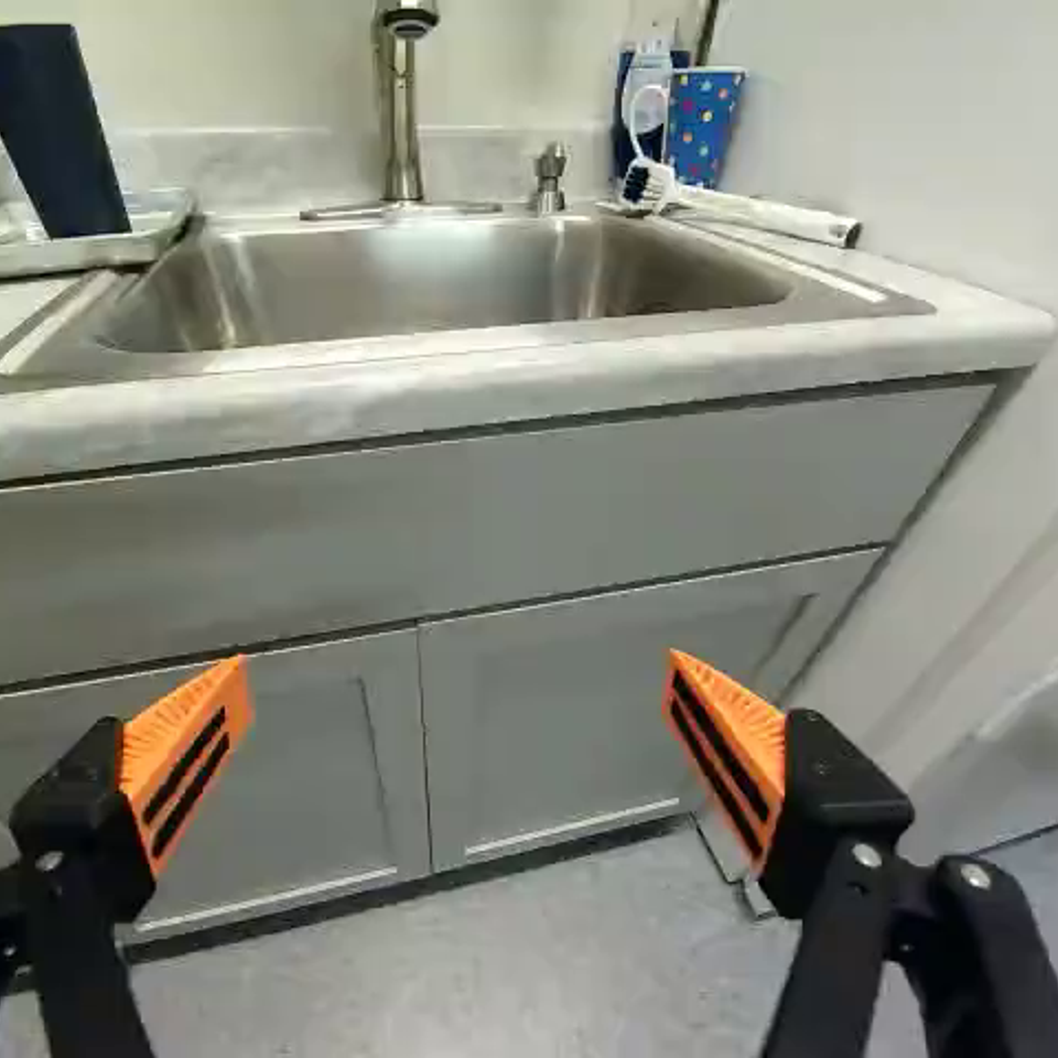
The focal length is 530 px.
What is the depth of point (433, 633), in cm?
44.2
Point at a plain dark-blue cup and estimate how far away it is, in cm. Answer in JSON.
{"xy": [47, 131], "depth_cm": 42.2}
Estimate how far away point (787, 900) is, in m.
0.117
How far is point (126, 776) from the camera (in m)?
0.123
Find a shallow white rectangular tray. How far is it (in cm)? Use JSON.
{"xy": [14, 258], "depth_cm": 44.4}
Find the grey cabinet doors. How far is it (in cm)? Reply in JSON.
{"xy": [552, 715], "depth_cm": 61.4}
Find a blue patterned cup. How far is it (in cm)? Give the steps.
Pixel: (704, 122)
Edge pixels: (669, 123), (733, 129)
Apparent span = √((733 - 669)² + (129 - 123)²) = 64 px
Physical span ≈ 7.7 cm
Distance = focal length × physical span / apparent span = 530 × 7.7 / 64 = 63.8 cm
